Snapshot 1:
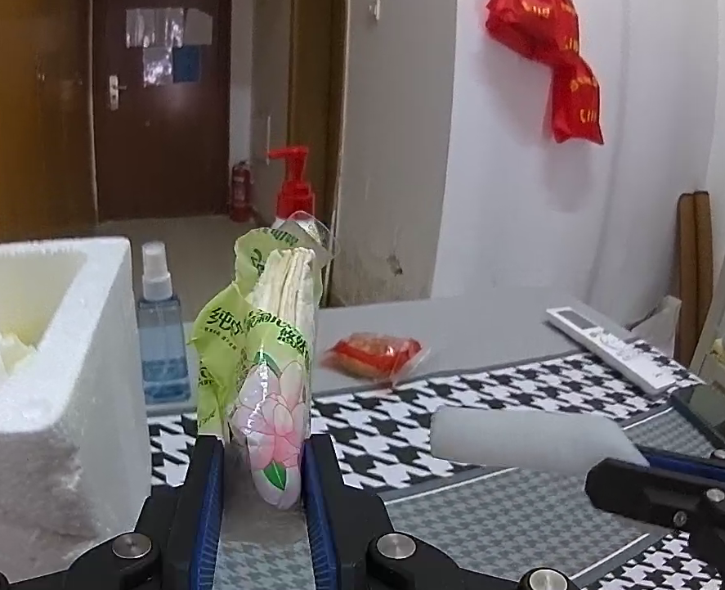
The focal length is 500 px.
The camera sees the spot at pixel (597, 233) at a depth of 1.78 metres.
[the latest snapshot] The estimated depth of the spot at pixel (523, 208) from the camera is 1.59 metres.
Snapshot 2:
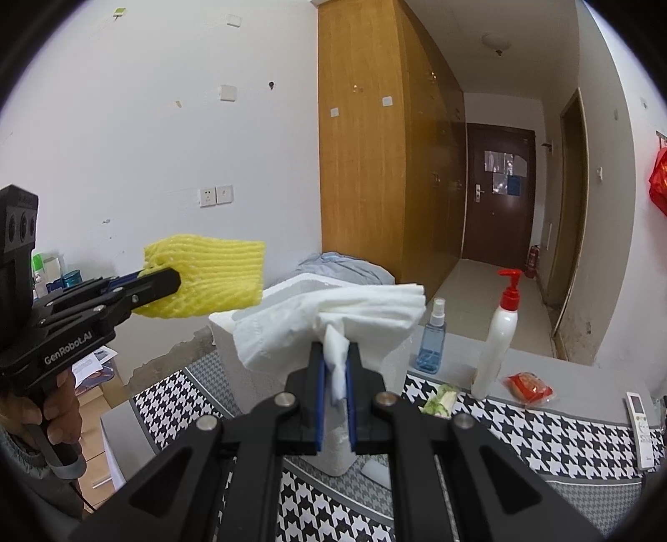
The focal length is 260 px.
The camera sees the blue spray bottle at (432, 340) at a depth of 0.38 metres.
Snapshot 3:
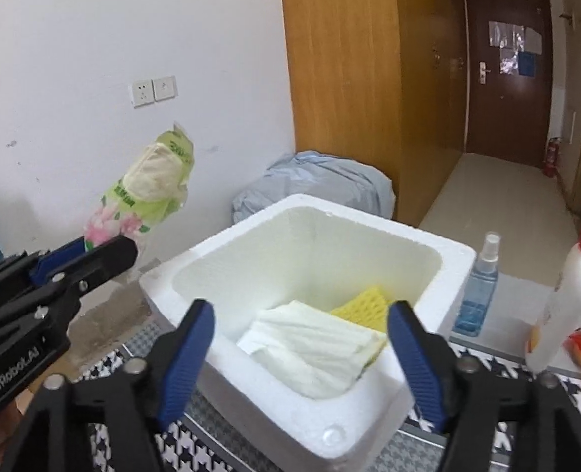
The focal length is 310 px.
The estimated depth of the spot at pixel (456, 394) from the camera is 0.06 metres.
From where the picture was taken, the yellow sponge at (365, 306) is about 0.25 metres away.
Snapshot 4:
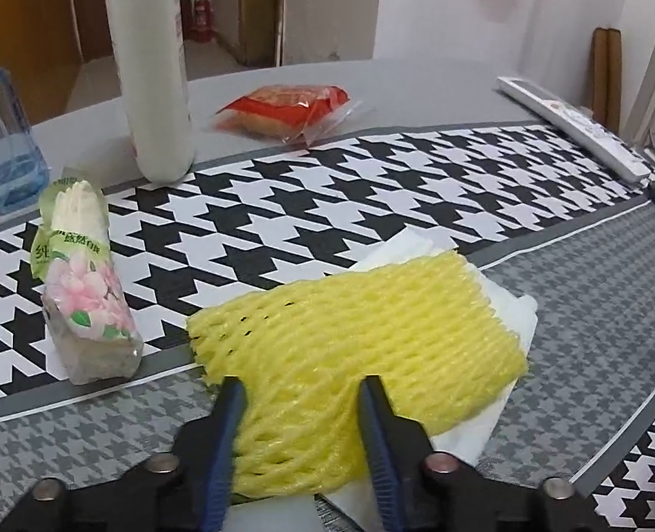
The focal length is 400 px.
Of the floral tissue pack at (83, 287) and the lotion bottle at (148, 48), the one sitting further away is the lotion bottle.
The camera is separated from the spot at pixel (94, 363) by 0.11 metres.
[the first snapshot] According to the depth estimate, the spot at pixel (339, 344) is 0.46 metres from the camera.
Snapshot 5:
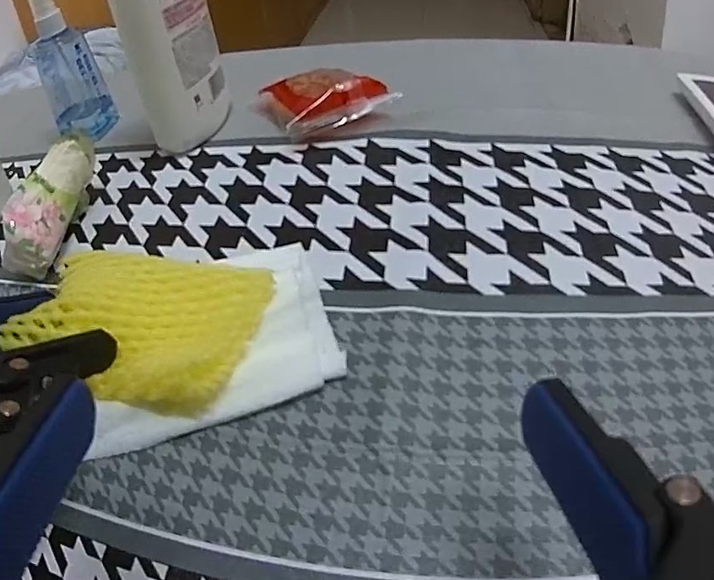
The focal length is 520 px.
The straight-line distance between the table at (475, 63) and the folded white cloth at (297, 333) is 0.27 metres.
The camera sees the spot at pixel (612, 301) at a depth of 0.20 metres.
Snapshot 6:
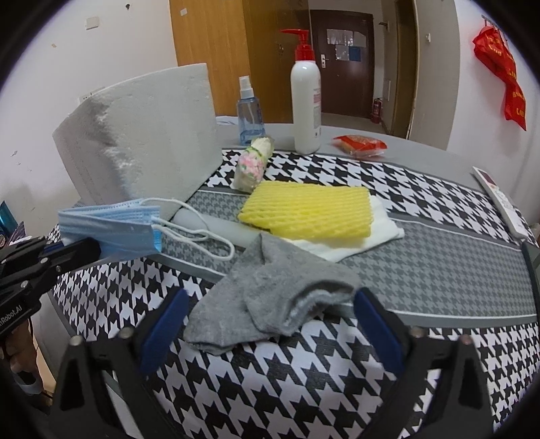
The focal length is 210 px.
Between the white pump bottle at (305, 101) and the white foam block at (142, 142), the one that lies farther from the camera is the white pump bottle.
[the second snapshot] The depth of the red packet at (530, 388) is 0.29 metres.
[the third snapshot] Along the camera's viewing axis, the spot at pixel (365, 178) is 1.29 metres out.
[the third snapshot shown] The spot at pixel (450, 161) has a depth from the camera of 2.40 metres.
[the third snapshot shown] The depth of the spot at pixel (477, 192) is 2.24 metres.
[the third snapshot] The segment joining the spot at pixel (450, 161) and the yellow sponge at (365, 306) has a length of 2.65 metres.
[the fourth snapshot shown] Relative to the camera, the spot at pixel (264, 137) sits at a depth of 0.25 metres.
